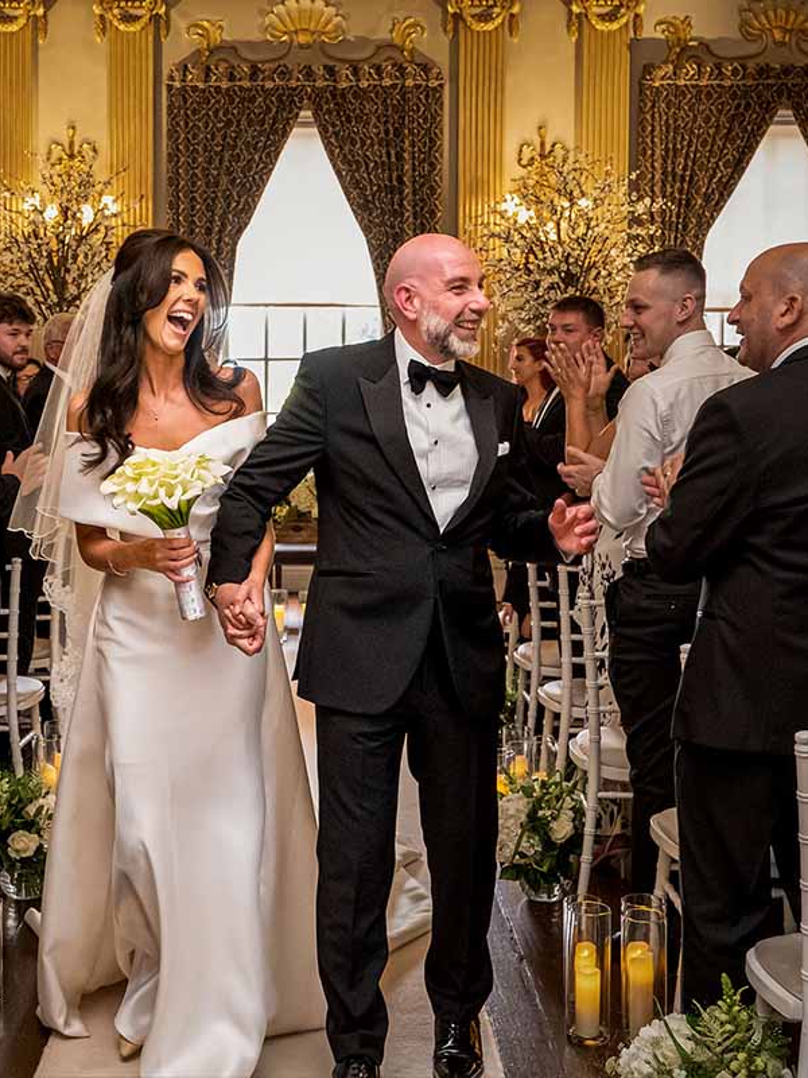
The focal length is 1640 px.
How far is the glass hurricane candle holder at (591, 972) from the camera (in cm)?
431.2
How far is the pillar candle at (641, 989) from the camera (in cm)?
422.7
